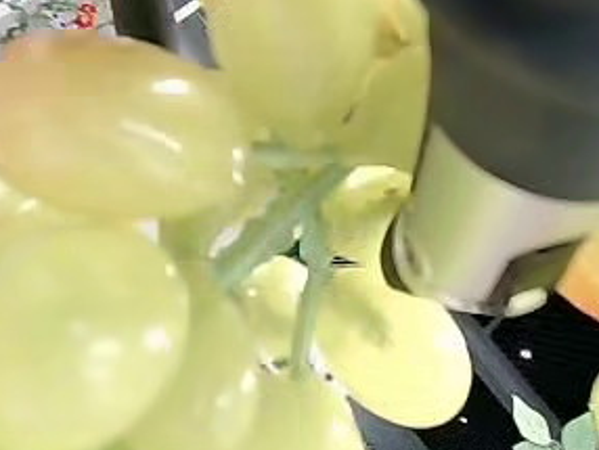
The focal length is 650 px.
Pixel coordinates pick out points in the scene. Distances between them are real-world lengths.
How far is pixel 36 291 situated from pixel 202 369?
0.02 m

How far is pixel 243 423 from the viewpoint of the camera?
9.7 cm

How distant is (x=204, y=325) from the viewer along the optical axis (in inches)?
3.65

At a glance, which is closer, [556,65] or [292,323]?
[556,65]

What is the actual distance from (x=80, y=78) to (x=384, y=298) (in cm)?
6.4

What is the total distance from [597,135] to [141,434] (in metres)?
0.07

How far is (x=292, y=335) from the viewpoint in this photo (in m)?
0.11

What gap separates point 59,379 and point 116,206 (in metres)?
0.02

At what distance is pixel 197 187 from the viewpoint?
0.09m

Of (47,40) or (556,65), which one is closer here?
(556,65)

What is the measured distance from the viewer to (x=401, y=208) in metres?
0.10

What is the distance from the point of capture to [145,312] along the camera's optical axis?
0.08m

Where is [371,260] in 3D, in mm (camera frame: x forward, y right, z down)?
(112, 12, 6)

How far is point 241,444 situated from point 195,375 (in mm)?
16

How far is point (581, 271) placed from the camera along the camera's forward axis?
0.313ft

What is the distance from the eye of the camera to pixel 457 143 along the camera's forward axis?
7.1 centimetres

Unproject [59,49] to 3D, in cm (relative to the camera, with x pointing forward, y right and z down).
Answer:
(8.7, -3.2, -2.4)

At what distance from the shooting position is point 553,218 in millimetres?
74

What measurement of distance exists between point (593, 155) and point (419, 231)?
2.7 cm

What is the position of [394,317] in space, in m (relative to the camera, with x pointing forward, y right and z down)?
(0.120, 0.017, 0.017)

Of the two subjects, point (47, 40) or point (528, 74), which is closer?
point (528, 74)
